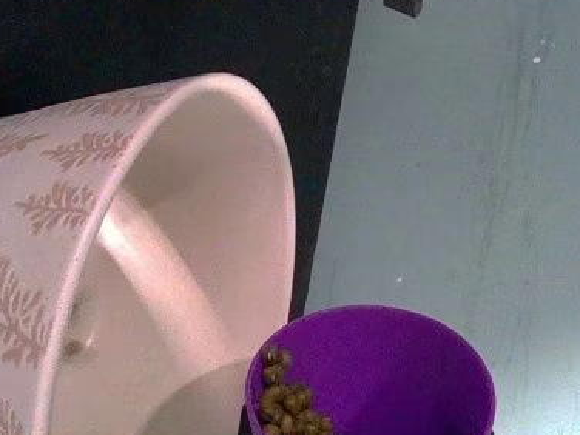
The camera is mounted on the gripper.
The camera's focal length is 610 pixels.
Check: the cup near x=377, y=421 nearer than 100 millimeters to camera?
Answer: No.
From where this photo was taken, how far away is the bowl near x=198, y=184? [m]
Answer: Approx. 0.209 meters.
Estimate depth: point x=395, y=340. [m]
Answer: Approx. 0.160 meters.
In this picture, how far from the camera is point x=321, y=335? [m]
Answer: Approx. 0.160 meters.
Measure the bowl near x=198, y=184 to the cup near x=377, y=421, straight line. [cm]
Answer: Approx. 9.7 centimeters.
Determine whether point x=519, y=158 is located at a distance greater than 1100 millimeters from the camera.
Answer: No.
